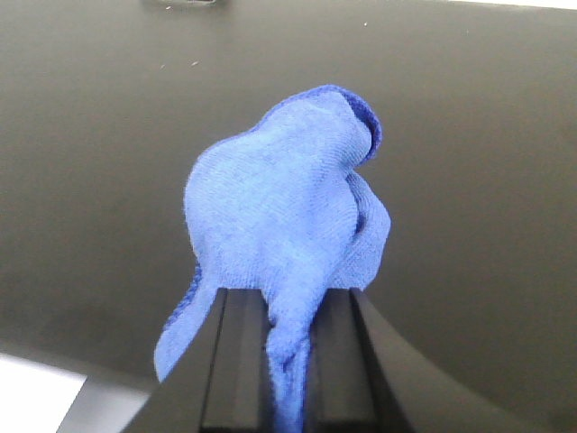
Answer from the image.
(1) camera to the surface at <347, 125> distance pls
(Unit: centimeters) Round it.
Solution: 17 centimeters.
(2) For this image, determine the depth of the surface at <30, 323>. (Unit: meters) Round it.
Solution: 0.35 meters.
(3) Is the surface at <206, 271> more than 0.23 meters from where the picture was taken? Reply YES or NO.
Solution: NO.
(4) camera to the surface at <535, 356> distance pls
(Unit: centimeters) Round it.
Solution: 32 centimeters.
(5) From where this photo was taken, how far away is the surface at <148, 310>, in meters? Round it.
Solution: 0.35 meters.
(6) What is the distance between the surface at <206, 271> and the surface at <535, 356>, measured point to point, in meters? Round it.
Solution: 0.29 meters.
